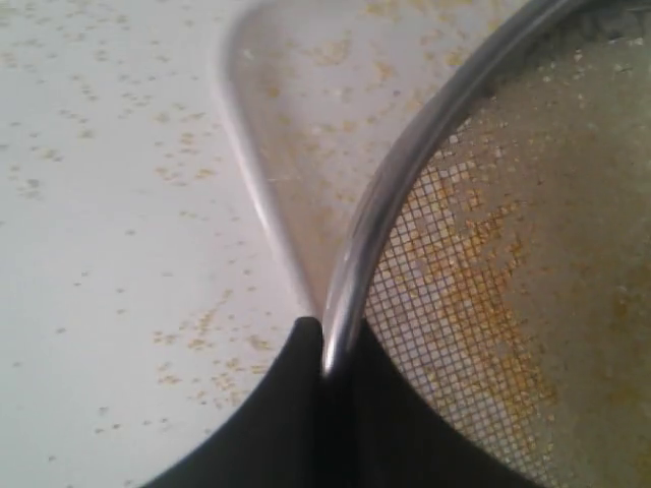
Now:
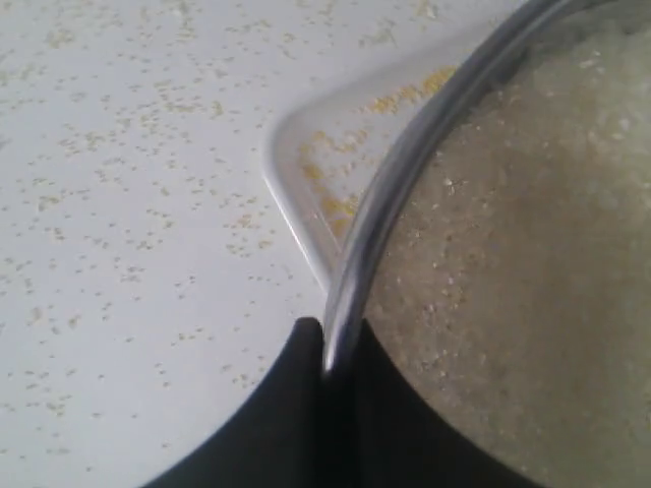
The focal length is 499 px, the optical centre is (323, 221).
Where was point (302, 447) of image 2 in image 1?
on the gripper
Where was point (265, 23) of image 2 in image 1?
out of view
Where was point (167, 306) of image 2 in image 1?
[117, 230]
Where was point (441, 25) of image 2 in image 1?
out of view
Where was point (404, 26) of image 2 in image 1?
out of view
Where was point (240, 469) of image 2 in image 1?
on the gripper
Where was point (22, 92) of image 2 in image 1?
out of view
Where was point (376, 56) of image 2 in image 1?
out of view
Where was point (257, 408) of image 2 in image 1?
on the gripper
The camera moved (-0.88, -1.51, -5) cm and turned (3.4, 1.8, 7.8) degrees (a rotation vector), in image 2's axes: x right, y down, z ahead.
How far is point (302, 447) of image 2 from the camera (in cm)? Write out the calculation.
Same point in image 1: it moves with the camera, so can't triangulate
Depth ≈ 6.8 cm
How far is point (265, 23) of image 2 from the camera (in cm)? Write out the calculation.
Same point in image 1: out of view, so can't triangulate
Depth ≈ 26.5 cm
